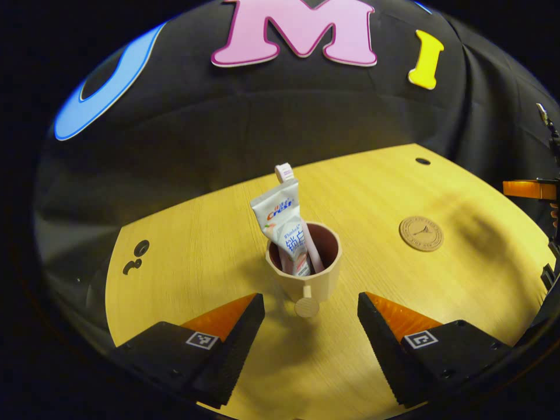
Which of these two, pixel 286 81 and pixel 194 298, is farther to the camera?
pixel 286 81

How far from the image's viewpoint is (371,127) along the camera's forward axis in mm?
435

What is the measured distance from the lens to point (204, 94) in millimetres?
267

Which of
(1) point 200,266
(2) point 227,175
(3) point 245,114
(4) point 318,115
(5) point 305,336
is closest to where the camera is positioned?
(5) point 305,336

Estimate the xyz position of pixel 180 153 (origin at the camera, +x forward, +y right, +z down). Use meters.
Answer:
(0.341, -0.216, -0.135)

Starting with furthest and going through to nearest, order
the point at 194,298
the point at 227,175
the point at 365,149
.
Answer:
the point at 365,149 → the point at 227,175 → the point at 194,298

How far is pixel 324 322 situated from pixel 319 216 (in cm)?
21.5

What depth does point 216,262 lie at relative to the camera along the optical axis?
28.8 cm

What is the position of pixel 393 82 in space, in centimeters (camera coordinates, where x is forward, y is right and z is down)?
(31.6, 27.9, -39.7)

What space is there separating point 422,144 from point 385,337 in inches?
30.59

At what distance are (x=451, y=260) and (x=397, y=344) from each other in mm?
274

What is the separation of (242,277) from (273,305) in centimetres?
6.9

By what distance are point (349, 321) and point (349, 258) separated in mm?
111

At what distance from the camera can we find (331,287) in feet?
0.631

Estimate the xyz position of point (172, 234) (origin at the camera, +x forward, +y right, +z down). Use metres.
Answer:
(0.358, -0.236, 0.057)

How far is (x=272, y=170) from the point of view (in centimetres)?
46.2

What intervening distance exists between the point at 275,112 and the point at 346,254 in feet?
1.105

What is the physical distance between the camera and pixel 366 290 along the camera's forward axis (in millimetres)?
210

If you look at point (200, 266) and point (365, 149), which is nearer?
point (200, 266)

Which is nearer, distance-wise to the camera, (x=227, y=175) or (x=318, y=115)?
(x=318, y=115)

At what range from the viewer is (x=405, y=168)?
0.454 metres

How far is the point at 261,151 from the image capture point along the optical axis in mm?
410

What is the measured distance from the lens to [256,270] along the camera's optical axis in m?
0.268
